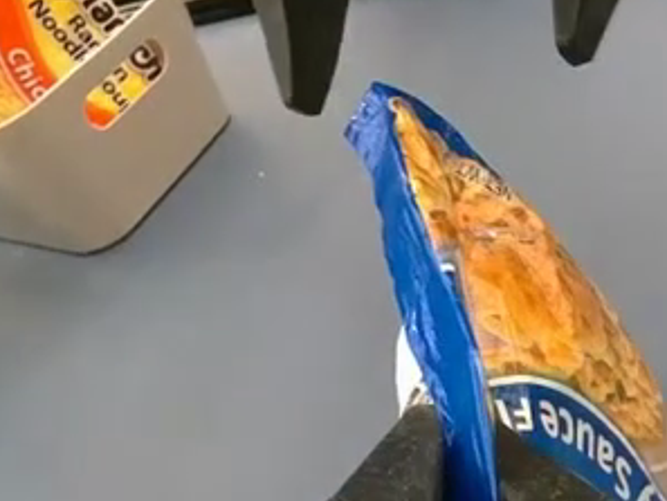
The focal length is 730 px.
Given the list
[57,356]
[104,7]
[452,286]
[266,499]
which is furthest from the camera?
[104,7]

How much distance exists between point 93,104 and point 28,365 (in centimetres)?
12.2

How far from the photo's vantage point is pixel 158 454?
0.264 meters

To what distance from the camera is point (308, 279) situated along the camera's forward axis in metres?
0.302

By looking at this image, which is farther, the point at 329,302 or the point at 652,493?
the point at 329,302

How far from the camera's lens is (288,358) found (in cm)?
27.4

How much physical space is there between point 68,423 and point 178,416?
0.053m

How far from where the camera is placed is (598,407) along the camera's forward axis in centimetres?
11.7

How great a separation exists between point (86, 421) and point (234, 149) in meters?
0.171

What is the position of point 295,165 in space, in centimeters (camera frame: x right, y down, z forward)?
(-1.8, -4.2, 36.9)

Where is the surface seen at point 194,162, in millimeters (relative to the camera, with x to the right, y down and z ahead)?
(-75, -47, 408)

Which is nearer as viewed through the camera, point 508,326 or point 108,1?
point 508,326

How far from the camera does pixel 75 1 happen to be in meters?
0.375

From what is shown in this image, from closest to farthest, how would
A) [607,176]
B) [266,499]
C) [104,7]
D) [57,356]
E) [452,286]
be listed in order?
1. [452,286]
2. [266,499]
3. [607,176]
4. [57,356]
5. [104,7]

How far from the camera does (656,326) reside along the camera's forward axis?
22.2cm

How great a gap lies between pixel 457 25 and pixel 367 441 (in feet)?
0.859

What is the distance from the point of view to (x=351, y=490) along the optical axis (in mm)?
75

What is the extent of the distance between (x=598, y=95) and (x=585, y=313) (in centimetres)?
21.3

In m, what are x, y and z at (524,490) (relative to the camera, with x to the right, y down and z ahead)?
(0.020, 0.025, 0.074)

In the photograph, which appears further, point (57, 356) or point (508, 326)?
point (57, 356)

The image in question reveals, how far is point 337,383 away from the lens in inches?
10.10

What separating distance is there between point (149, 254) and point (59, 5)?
0.129 metres

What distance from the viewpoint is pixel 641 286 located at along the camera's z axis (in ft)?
0.772
